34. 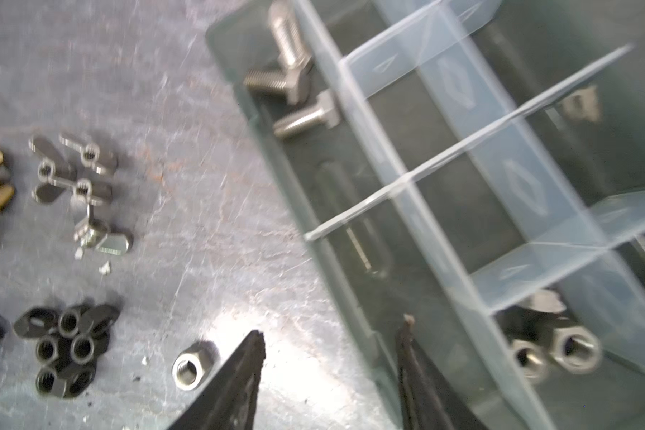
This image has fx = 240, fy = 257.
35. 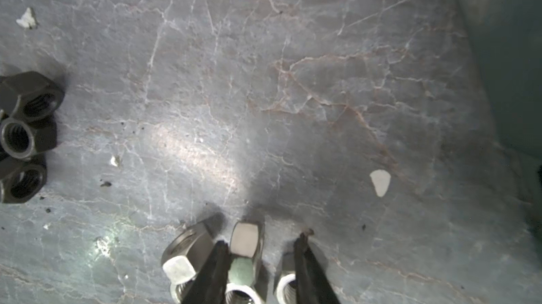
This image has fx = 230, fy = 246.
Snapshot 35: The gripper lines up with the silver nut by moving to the left.
